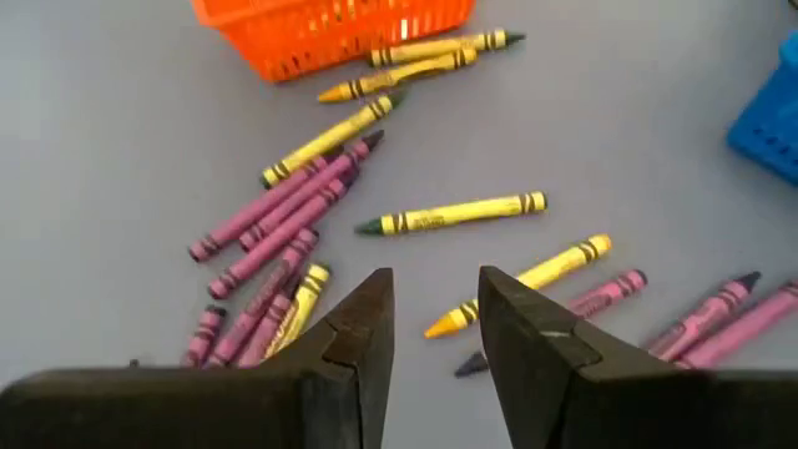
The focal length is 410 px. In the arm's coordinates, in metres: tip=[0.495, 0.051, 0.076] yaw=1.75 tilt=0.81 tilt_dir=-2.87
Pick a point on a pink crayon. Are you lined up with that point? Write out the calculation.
Pink crayon: at (702, 319)
Spot straight below the gripper: (437, 337)
Gap right in the picture ≈ 0.109 m
Gap up in the picture ≈ 0.006 m
Picture right, in the arm's axes = (cos(yaw), sin(yaw)) = (cos(1.75), sin(1.75)) = (-0.178, 0.984)
Picture up, in the arm's axes = (-sin(yaw), cos(yaw)) = (-0.984, -0.178)
Move = gap right · picture right + gap up · picture up = 0.109 · (-0.178, 0.984) + 0.006 · (-0.984, -0.178) = (-0.025, 0.106) m
Target = tip + move = (0.495, 0.051) + (-0.025, 0.106) = (0.470, 0.157) m
Distance to move = √((-0.025)² + 0.106²) = 0.109 m
Lined up (within 0.02 m)? 0.109 ≥ 0.02, so no
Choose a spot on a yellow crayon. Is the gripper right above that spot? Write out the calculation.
Yellow crayon: at (528, 203)
Spot straight below the gripper: (437, 337)
Gap right in the picture ≈ 0.044 m
Gap up in the picture ≈ 0.060 m
Picture right, in the arm's axes = (cos(yaw), sin(yaw)) = (cos(1.75), sin(1.75)) = (-0.178, 0.984)
Picture up, in the arm's axes = (-sin(yaw), cos(yaw)) = (-0.984, -0.178)
Move = gap right · picture right + gap up · picture up = 0.044 · (-0.178, 0.984) + 0.060 · (-0.984, -0.178) = (-0.067, 0.033) m
Target = tip + move = (0.495, 0.051) + (-0.067, 0.033) = (0.428, 0.084) m
Distance to move = √((-0.067)² + 0.033²) = 0.075 m
Lined up (within 0.02 m)? 0.075 ≥ 0.02, so no
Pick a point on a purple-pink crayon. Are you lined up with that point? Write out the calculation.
Purple-pink crayon: at (350, 160)
Spot straight below the gripper: (437, 337)
Gap right in the picture ≈ -0.041 m
Gap up in the picture ≈ 0.087 m
Picture right, in the arm's axes = (cos(yaw), sin(yaw)) = (cos(1.75), sin(1.75)) = (-0.178, 0.984)
Picture up, in the arm's axes = (-sin(yaw), cos(yaw)) = (-0.984, -0.178)
Move = gap right · picture right + gap up · picture up = -0.041 · (-0.178, 0.984) + 0.087 · (-0.984, -0.178) = (-0.078, -0.056) m
Target = tip + move = (0.495, 0.051) + (-0.078, -0.056) = (0.417, -0.005) m
Distance to move = √((-0.078)² + (-0.056)²) = 0.096 m
Lined up (within 0.02 m)? 0.096 ≥ 0.02, so no
